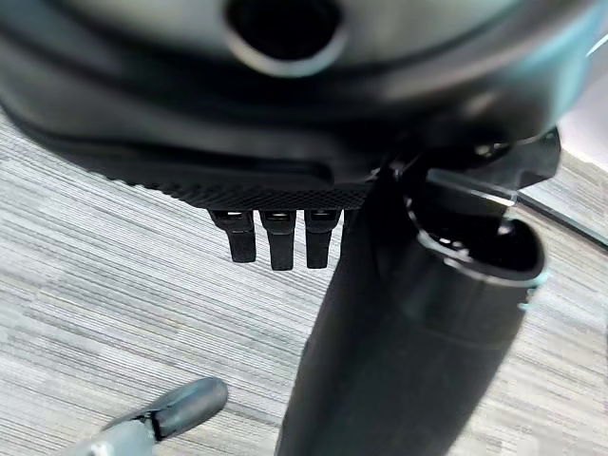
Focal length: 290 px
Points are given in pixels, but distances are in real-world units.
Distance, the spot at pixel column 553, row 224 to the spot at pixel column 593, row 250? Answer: Roughly 17.9 centimeters
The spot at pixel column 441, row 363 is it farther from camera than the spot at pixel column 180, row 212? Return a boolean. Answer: False
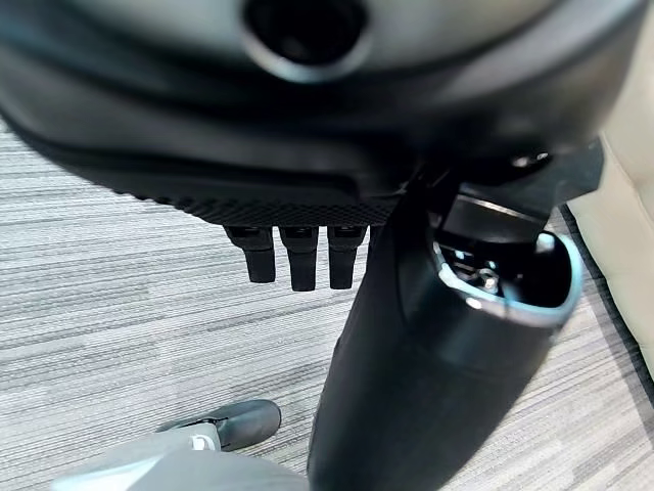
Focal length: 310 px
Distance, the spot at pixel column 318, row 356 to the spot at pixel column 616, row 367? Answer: Roughly 85.7 centimeters
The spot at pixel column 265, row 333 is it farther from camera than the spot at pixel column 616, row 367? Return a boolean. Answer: False
